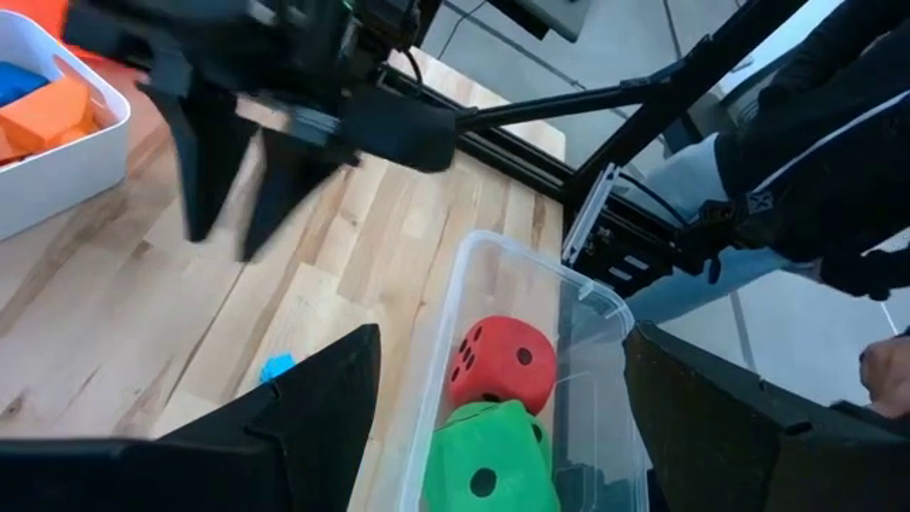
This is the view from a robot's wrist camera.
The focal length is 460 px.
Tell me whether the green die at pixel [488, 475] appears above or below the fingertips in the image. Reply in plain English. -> In the image, the green die at pixel [488, 475] is below the fingertips.
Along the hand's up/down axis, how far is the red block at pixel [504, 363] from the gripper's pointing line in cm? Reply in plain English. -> Move 18.5 centimeters down.
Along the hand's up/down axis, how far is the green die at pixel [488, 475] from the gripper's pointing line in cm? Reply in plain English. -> Move 17.6 centimeters down.
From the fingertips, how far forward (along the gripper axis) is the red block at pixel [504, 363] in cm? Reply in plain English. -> I'd say 28.1 centimeters.
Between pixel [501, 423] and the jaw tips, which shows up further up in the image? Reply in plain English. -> In the image, the jaw tips appear further up.
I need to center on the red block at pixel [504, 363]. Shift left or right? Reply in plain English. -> Should be right.
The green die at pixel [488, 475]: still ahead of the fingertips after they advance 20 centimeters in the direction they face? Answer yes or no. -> No
